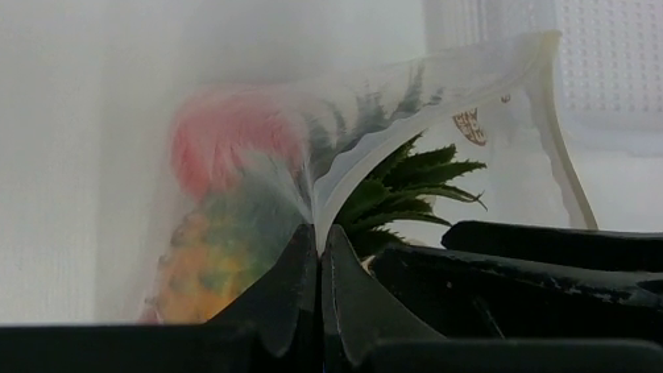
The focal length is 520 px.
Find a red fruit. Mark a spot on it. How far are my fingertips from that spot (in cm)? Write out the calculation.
Where the fingertips would meet: at (319, 238), depth ~ 14.9 cm
Red fruit: at (223, 124), depth ~ 37.3 cm
Forward = object depth - fingertip depth = 37.3 - 14.9 = 22.4 cm
Right of the fingertips ~ -6.8 cm
Down from the fingertips ~ -5.4 cm
Total distance = sqrt(forward**2 + right**2 + down**2) = sqrt(22.4**2 + (-6.8)**2 + (-5.4)**2) = 24.0 cm
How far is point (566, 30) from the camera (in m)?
0.450
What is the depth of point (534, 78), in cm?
44.1
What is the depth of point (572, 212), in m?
0.440
